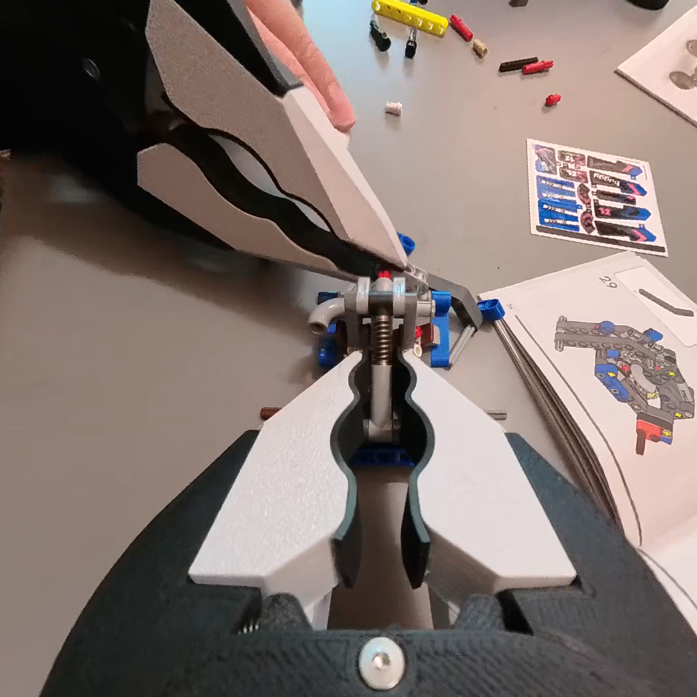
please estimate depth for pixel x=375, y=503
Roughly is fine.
15 cm
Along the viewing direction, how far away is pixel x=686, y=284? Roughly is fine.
21 cm
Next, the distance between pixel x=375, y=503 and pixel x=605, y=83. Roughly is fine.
34 cm
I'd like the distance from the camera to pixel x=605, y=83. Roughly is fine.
29 cm
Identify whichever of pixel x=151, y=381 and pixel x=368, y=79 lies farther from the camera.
pixel x=368, y=79
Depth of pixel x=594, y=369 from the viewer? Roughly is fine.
17 cm
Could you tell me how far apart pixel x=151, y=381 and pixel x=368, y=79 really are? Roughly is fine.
23 cm
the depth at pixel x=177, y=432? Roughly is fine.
16 cm
